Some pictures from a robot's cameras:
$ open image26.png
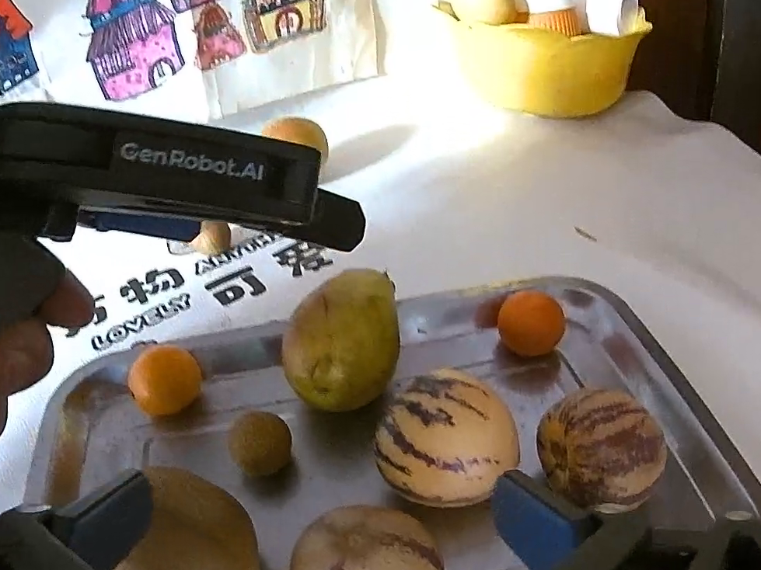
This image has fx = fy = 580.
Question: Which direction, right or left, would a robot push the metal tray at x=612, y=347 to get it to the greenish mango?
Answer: Left.

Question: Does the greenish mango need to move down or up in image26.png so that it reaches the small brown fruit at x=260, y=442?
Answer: Down.

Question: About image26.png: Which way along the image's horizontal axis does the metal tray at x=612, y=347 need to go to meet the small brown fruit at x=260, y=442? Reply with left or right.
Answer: Left.

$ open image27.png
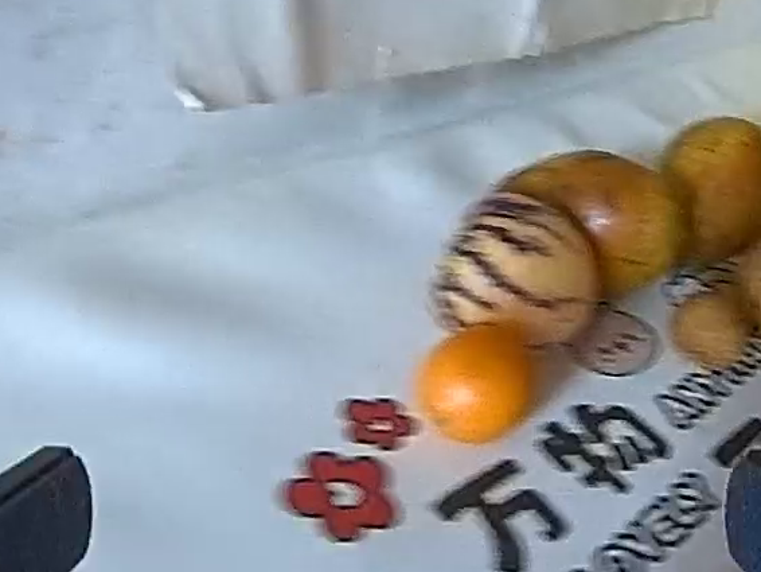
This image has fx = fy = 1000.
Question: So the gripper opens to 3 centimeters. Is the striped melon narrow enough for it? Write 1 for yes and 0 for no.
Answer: 0

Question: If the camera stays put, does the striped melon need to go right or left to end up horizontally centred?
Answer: Left.

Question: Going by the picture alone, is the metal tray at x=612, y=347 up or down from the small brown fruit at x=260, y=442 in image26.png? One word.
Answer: Up.

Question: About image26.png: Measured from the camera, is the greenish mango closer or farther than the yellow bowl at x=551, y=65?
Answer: Closer.

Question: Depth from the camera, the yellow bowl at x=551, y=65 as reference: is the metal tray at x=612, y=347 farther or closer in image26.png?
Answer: Closer.

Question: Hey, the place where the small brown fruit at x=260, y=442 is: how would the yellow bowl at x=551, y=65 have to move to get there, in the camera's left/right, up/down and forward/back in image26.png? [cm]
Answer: Left by 21.9 centimeters, down by 27.3 centimeters, back by 18.6 centimeters.

